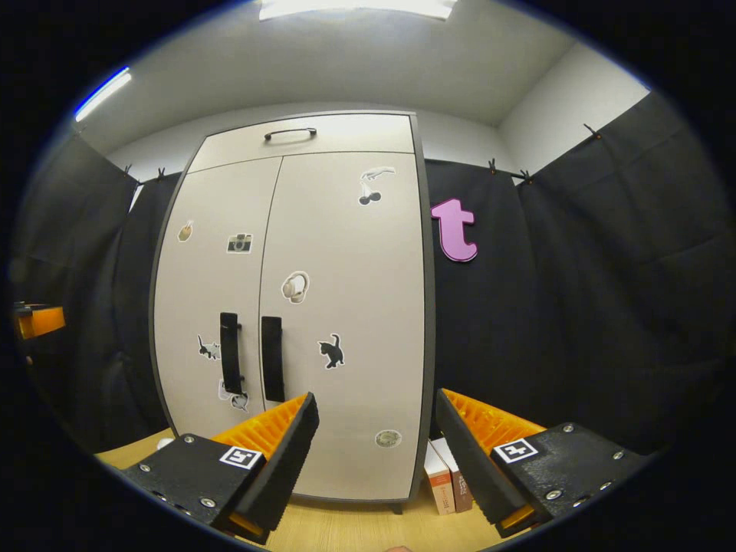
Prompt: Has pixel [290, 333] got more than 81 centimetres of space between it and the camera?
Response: no

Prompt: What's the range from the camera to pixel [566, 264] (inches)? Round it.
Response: 26 inches from the camera.

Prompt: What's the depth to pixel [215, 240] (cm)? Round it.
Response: Depth: 38 centimetres.

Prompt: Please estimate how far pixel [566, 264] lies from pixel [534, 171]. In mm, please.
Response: Roughly 948 millimetres.

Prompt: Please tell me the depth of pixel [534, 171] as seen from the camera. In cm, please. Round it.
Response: Its depth is about 116 centimetres.

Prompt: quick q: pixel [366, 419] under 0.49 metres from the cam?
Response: yes

